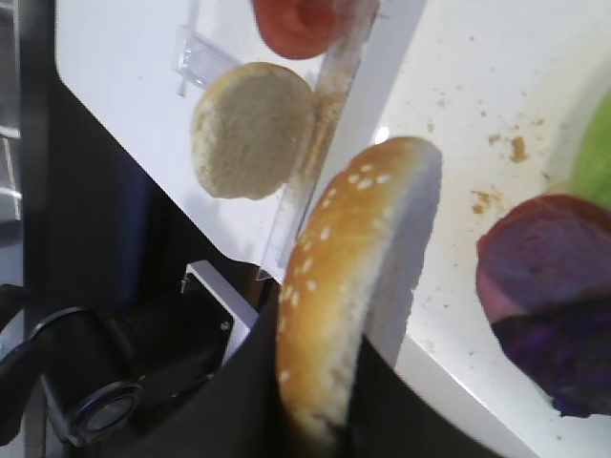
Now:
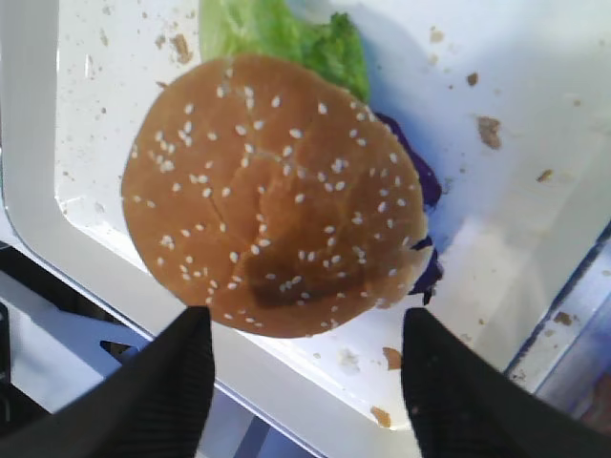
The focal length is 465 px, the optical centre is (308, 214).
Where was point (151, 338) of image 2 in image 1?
hidden
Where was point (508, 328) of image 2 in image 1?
out of view
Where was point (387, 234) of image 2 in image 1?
out of view
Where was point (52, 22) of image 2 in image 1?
[381, 104]
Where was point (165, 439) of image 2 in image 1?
on the gripper
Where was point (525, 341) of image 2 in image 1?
out of view
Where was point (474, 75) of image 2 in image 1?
out of view
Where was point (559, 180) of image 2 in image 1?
out of view
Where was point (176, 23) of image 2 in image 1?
[517, 126]
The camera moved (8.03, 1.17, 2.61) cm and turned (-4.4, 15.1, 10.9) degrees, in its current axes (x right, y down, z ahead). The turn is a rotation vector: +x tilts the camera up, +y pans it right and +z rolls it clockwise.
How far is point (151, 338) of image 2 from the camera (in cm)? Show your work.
Match in image 1: hidden, so can't triangulate
Estimated depth ≈ 23.6 cm
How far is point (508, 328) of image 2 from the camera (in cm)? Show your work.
Match in image 1: out of view, so can't triangulate
Estimated depth ≈ 16.9 cm
